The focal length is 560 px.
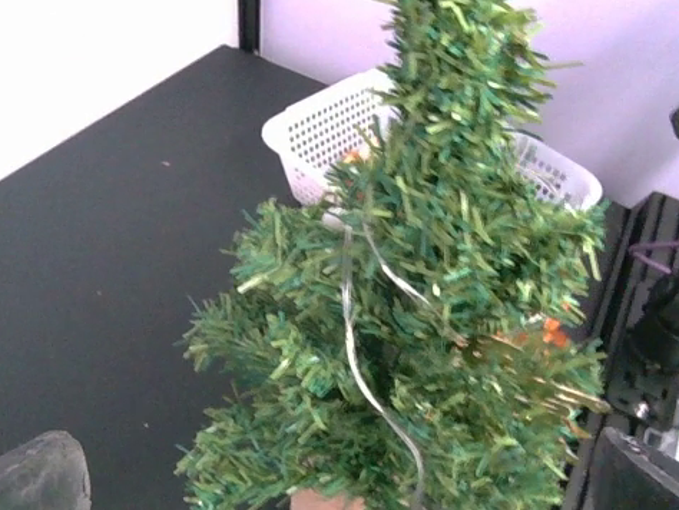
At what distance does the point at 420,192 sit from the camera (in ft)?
0.669

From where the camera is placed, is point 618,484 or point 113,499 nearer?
point 618,484

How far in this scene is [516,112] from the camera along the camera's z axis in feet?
0.613

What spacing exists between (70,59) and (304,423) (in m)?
0.669

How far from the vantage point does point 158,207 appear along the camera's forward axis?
0.713m

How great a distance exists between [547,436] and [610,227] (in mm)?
649

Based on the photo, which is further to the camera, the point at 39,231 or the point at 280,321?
the point at 39,231

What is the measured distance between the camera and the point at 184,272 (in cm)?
64.6

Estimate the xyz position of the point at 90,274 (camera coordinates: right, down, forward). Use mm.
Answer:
(-279, 22, 630)

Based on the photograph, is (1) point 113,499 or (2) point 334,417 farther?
(1) point 113,499

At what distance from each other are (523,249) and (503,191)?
3.8 cm

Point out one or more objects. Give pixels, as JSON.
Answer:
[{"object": "silver cord", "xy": [351, 340]}]

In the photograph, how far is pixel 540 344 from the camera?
0.795 feet

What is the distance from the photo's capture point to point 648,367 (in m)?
0.607

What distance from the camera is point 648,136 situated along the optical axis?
80.1 cm

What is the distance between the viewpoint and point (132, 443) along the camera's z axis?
0.507m

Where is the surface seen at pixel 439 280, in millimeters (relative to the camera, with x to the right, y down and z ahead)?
(39, 10, 219)

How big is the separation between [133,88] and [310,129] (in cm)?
32.1
